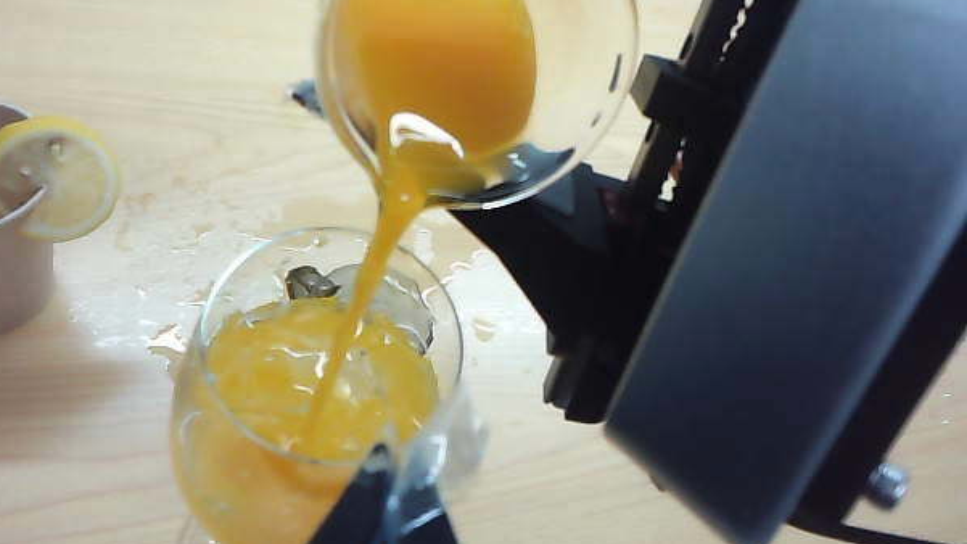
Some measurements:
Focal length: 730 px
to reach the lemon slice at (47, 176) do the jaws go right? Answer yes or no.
no
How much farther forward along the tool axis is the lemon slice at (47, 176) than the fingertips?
Approx. 19.8 cm.
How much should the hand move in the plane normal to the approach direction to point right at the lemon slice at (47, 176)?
Left by 16.4 cm / down by 6.5 cm.
